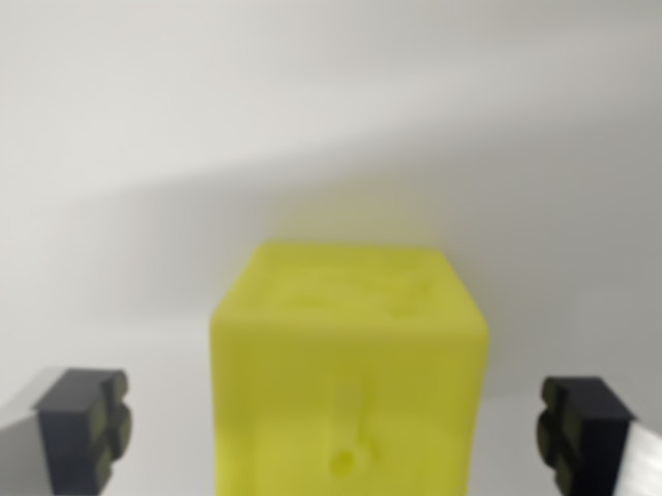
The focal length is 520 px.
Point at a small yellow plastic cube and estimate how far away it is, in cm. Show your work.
Pixel: (350, 348)
Opposite edges: (212, 369), (483, 369)
Size in the image = 483 - 212 = 271 px
True size ≈ 5.2 cm
Distance = focal length × true size / size in the image = 520 × 5.2 / 271 = 10.0 cm
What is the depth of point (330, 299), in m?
0.112
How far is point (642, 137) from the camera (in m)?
0.139
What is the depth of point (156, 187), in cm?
14.3
